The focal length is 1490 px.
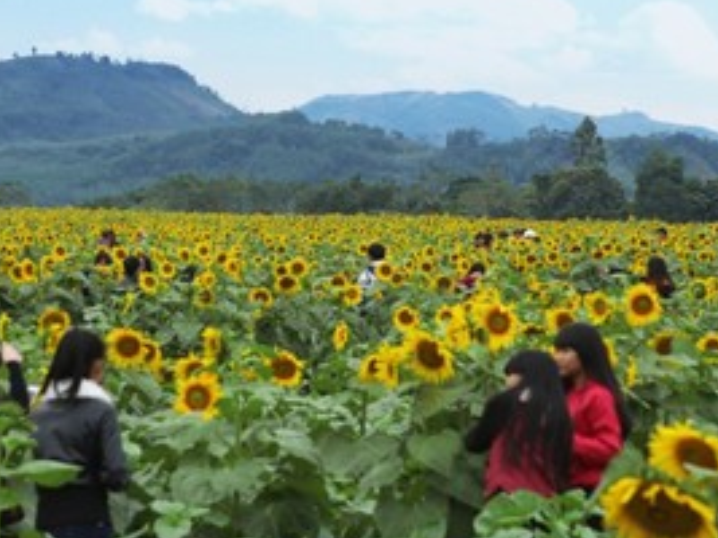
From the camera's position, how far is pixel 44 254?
67.9 ft

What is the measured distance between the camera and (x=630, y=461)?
11.9 ft

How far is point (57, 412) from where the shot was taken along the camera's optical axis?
628cm

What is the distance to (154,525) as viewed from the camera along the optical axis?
6173 millimetres

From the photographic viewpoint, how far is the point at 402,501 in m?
6.75

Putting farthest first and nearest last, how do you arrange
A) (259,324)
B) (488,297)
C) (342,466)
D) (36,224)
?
(36,224), (259,324), (488,297), (342,466)

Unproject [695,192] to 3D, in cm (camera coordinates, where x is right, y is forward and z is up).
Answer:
(1399, 6210, 320)

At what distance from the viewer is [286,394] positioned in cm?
798

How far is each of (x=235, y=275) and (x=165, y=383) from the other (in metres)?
6.89

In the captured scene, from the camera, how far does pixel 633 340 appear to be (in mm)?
8459

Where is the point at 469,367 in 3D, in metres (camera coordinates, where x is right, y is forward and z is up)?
(0.54, 7.35, -0.48)

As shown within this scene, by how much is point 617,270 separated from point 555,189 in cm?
4177

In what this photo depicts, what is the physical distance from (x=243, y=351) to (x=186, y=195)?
68.8 meters

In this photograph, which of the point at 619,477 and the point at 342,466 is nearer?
the point at 619,477

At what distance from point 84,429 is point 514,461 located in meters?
1.82

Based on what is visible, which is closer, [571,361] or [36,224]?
[571,361]

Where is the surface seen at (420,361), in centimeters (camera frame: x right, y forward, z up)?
(28, 684, -42)

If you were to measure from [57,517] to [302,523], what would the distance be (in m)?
1.30

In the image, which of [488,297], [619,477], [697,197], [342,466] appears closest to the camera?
[619,477]

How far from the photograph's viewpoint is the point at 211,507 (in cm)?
698

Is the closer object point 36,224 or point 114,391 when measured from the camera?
point 114,391

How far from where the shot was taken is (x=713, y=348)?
889 cm

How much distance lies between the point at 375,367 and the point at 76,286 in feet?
38.4
